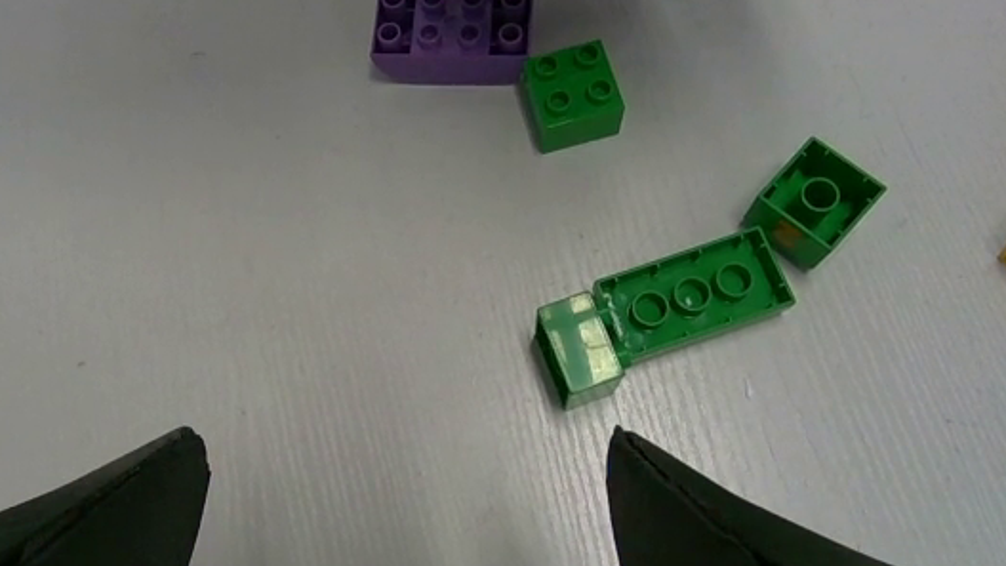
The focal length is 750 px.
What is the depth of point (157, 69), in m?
0.329
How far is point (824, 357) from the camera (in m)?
0.268
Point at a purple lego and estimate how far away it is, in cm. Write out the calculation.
Location: (433, 35)
Edge pixels: (374, 37), (528, 37)
Size in the image = 528 - 374 = 154 px
Physical size ≈ 6.1 cm
Depth = focal length × physical size / size in the image = 750 × 6.1 / 154 = 29.7 cm
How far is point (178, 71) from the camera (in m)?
0.327
